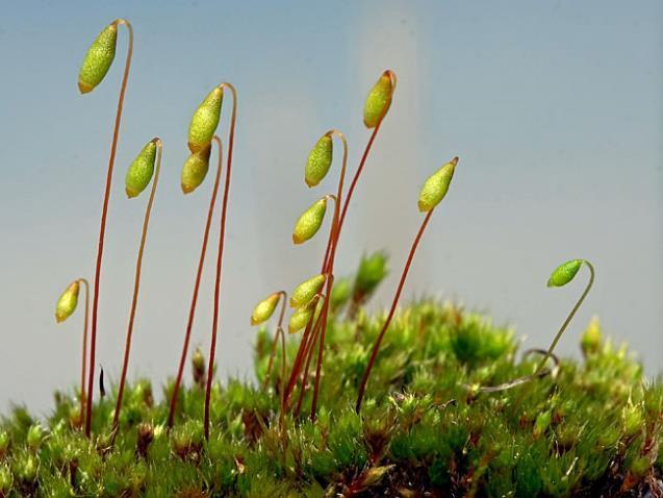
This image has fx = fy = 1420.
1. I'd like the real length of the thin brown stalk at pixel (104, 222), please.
17 millimeters.
